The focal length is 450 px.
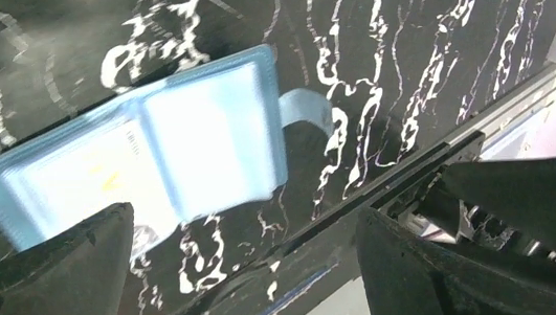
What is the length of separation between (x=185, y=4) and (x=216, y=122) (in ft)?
0.204

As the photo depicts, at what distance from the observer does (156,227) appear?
0.262m

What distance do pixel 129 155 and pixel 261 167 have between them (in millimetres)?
83

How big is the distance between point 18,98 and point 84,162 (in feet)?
0.133

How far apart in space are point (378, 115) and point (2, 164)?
11.44 inches

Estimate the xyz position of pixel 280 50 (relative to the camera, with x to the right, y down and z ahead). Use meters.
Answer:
(0.001, -0.065, 0.276)

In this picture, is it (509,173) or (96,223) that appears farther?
(509,173)

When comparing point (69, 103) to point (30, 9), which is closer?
point (30, 9)

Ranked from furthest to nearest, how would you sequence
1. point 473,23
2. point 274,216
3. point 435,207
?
point 435,207, point 473,23, point 274,216

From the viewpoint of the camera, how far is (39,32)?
180 millimetres

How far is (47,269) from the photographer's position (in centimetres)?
8.6

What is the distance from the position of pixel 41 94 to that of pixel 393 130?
1.021 ft

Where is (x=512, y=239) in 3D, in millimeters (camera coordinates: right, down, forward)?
(222, 78, 441)

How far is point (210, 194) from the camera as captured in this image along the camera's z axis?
10.79 inches

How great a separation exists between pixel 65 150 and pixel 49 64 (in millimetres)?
39

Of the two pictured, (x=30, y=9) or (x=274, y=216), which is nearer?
(x=30, y=9)

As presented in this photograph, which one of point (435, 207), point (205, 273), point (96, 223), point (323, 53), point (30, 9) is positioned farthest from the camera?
point (435, 207)

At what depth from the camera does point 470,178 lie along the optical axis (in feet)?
0.743

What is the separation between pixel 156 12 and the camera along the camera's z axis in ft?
0.690

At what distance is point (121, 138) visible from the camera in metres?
0.217

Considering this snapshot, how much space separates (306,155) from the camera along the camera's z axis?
0.350 metres

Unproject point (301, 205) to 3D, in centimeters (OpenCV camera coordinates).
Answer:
(1.9, 4.0, 38.3)

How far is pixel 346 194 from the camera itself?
426 millimetres
